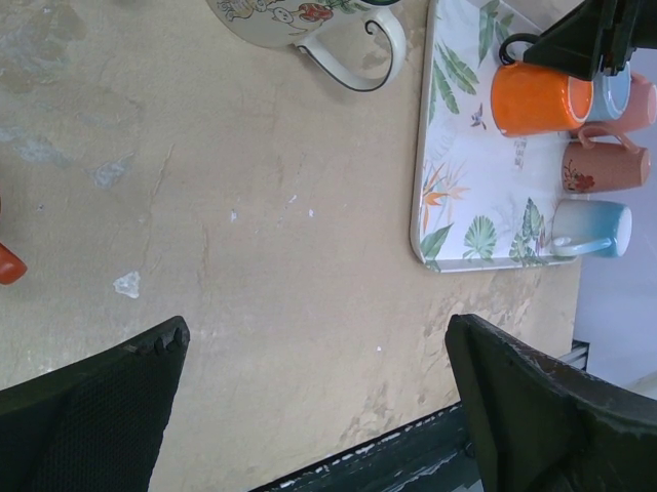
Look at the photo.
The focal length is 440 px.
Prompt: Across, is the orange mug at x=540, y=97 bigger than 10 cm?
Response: No

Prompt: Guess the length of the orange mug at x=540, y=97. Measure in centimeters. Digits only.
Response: 11.0

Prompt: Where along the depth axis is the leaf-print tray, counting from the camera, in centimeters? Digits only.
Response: 53.9

